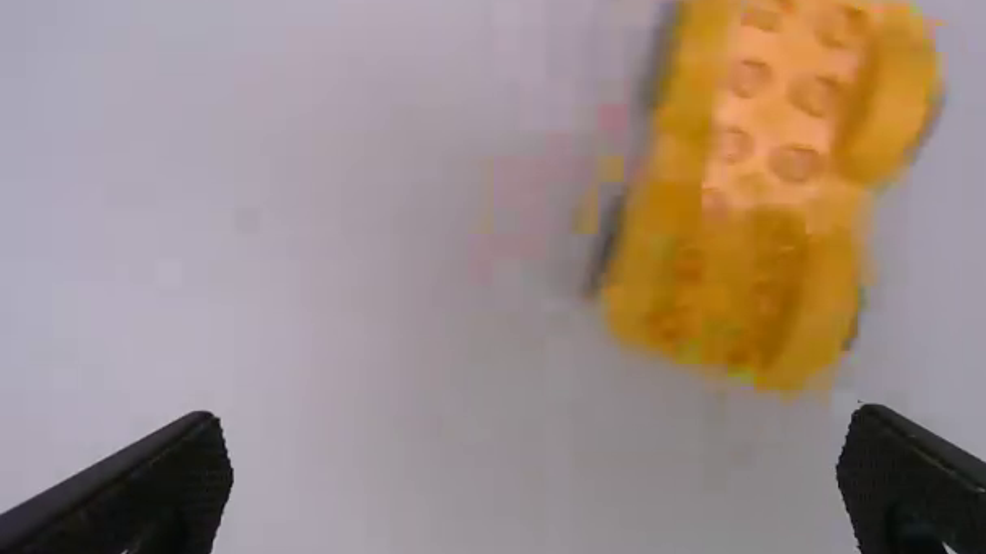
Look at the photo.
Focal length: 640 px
> Looking down from my wrist, is the yellow block at (765, 168) off to my left?
No.
> If we only count the gripper's forward direction, how far is the yellow block at (765, 168) from the fingertips, in meters?
About 0.048 m.
> In the wrist-mounted camera's frame, is an up or a down shift needed to point at the yellow block at (765, 168)?
Up.
